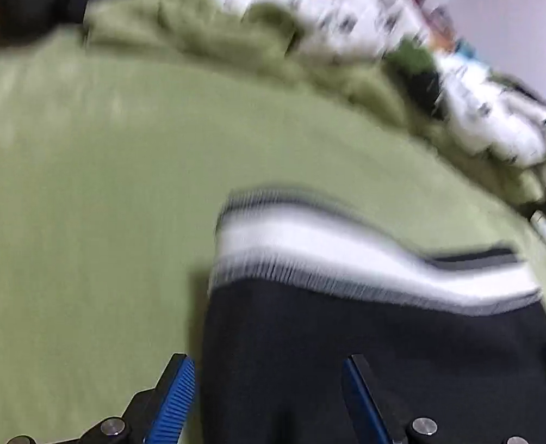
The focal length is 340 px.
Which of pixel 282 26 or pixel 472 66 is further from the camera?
pixel 472 66

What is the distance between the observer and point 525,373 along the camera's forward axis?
0.682 feet

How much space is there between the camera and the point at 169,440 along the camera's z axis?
76 mm

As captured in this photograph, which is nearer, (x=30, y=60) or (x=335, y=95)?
(x=30, y=60)

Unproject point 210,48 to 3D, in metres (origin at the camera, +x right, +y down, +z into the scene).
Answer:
(-0.113, -0.331, 0.564)

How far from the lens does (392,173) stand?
494mm

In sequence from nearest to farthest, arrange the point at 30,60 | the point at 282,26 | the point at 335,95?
the point at 30,60 < the point at 282,26 < the point at 335,95

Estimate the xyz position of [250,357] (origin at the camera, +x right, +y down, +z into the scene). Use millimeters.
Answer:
(-11, 67, 157)

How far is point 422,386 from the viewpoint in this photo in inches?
7.16

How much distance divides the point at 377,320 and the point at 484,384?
0.360ft

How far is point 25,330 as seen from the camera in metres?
0.154

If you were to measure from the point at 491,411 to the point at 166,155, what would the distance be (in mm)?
369

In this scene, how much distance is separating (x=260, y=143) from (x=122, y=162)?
0.173 metres

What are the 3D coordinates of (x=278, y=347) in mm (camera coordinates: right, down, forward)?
(3, 65, 166)

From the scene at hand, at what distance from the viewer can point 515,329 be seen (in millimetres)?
235

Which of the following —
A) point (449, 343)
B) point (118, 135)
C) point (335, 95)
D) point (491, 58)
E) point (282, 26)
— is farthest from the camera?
point (491, 58)

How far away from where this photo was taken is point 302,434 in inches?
5.40

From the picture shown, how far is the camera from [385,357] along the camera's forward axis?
187mm

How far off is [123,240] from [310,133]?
13.17 inches

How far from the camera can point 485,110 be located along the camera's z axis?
22.98 inches

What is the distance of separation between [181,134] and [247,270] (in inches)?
9.43

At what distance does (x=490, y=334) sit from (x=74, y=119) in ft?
1.548

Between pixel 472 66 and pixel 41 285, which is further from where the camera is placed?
pixel 472 66
